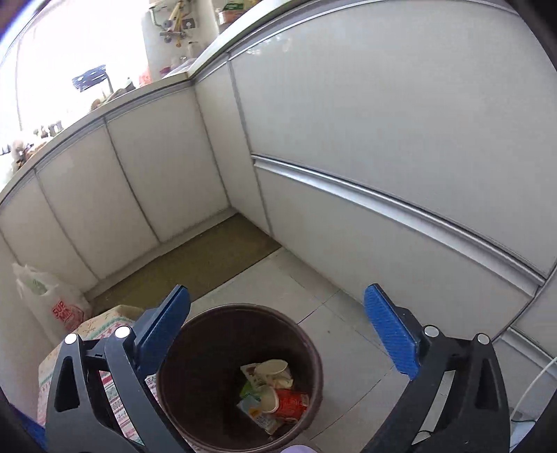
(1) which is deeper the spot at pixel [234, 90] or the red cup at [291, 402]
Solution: the spot at pixel [234, 90]
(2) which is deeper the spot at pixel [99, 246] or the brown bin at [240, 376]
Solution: the spot at pixel [99, 246]
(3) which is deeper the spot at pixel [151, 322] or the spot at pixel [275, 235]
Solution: the spot at pixel [275, 235]
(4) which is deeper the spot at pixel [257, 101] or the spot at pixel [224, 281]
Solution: the spot at pixel [224, 281]
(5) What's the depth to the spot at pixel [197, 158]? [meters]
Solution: 0.893m
